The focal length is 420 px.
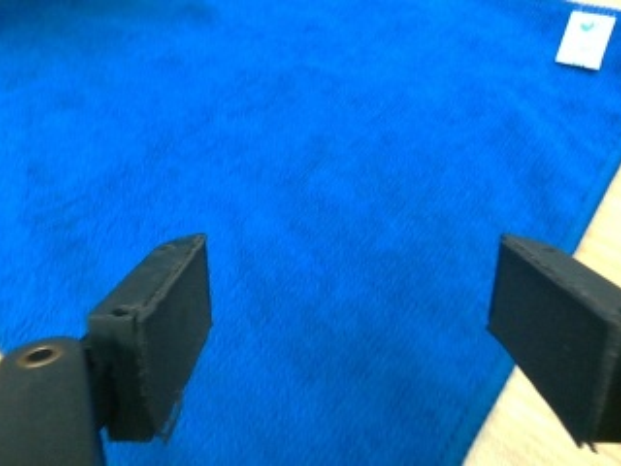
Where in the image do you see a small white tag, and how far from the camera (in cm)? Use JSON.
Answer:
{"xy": [587, 37], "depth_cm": 21.4}

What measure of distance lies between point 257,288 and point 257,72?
0.114 metres

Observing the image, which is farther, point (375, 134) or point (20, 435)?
point (375, 134)

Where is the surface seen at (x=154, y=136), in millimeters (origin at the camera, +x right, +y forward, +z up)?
(-68, 184, 42)

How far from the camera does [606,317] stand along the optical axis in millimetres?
65

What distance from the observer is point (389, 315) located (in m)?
0.142

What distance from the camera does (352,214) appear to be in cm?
16.4

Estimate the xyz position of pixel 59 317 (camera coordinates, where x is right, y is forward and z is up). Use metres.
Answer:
(-0.084, 0.141, -0.028)

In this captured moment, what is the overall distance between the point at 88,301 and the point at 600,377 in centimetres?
14.4

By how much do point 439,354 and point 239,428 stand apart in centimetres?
6.6

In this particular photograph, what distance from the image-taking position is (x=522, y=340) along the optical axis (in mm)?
86

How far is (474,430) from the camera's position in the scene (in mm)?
123

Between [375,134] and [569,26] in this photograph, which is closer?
[375,134]

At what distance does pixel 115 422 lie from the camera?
0.067 metres

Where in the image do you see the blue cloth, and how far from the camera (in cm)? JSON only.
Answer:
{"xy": [323, 195], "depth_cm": 16.8}

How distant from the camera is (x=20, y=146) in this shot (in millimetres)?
181

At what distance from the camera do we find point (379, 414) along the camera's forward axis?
0.125 metres

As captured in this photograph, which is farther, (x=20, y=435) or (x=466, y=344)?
(x=466, y=344)

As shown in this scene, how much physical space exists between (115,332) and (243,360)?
75 mm
